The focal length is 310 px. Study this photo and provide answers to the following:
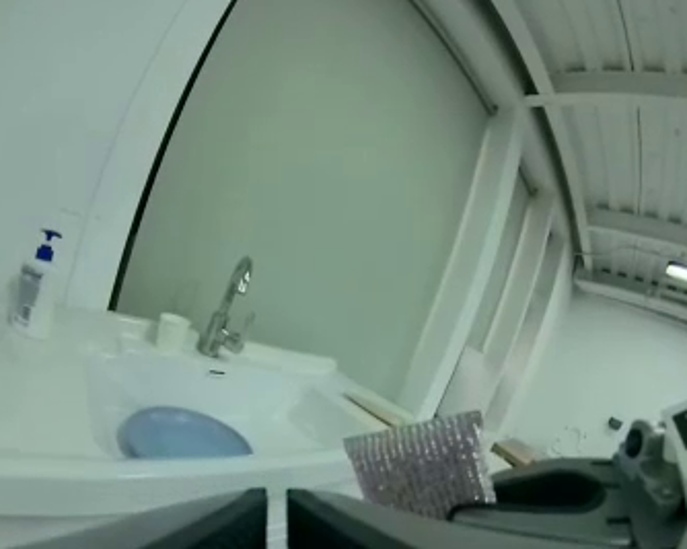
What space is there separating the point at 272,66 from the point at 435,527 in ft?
3.744

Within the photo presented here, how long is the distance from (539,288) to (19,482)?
3770 millimetres

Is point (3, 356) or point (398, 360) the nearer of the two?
point (3, 356)

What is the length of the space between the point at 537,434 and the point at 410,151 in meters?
3.969

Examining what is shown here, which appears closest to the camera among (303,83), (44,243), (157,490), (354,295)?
(157,490)

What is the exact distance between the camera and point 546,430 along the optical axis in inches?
136.46

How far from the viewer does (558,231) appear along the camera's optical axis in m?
3.108

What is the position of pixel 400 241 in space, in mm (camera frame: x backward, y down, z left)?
(-1470, -154, -260)

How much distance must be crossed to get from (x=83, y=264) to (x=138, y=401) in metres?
0.316

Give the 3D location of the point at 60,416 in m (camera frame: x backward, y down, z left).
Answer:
(-0.259, 0.165, 0.349)

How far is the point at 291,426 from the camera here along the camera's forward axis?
29.92 inches

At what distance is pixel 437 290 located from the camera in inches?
70.06

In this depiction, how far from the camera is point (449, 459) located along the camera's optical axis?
167 mm

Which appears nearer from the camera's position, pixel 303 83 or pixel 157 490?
pixel 157 490

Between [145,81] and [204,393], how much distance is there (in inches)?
28.01

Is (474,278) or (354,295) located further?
(474,278)

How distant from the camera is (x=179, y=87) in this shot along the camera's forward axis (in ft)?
1.985

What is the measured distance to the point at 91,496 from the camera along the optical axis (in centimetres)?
16.3

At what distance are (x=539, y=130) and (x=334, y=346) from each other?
7.193 ft

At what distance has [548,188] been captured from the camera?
257.8 centimetres

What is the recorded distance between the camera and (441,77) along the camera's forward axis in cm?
154.2

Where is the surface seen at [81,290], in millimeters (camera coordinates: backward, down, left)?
(-509, 11, 539)

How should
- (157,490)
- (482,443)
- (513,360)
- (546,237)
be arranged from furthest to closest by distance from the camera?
(513,360) > (546,237) > (157,490) > (482,443)
